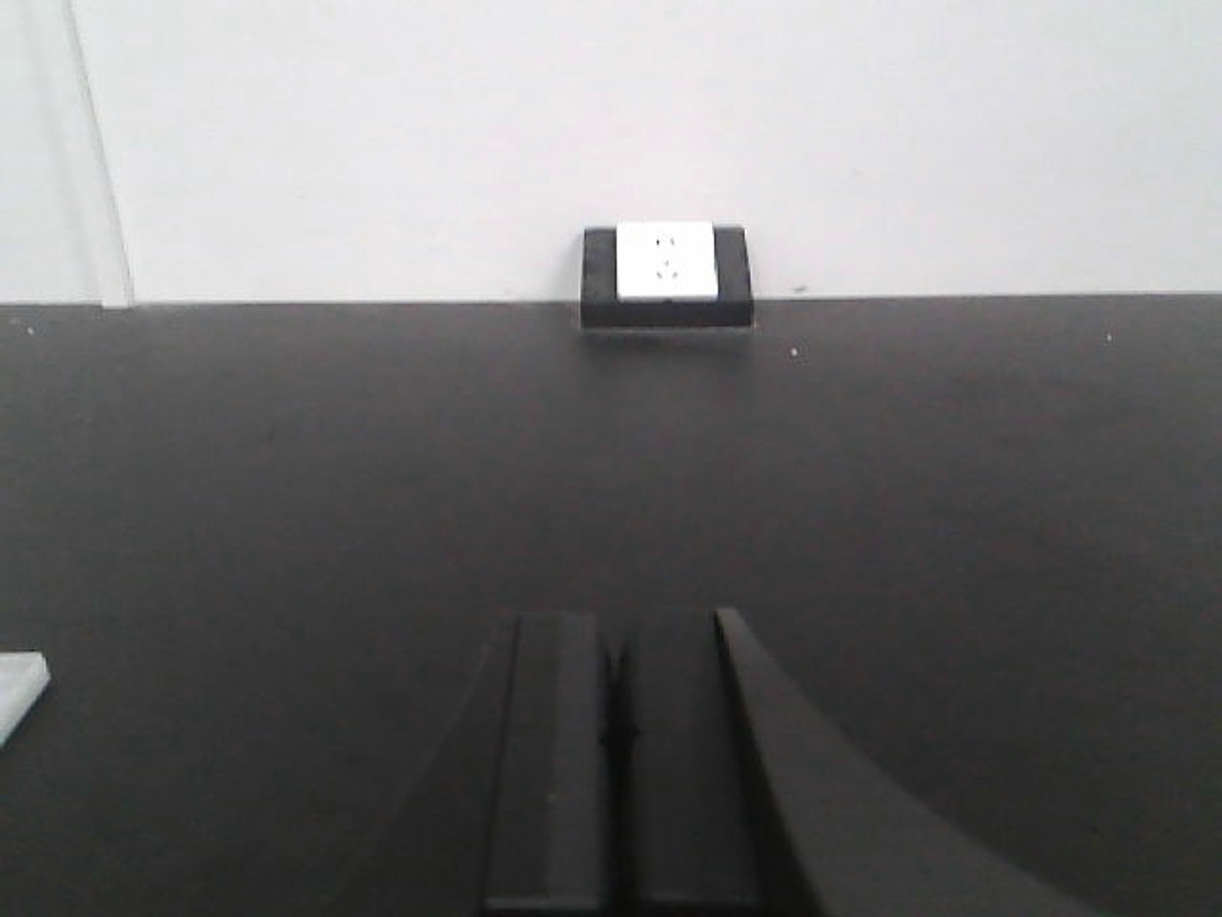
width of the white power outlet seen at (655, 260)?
Approximately 83 millimeters

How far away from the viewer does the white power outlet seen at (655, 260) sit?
Approximately 810 millimeters

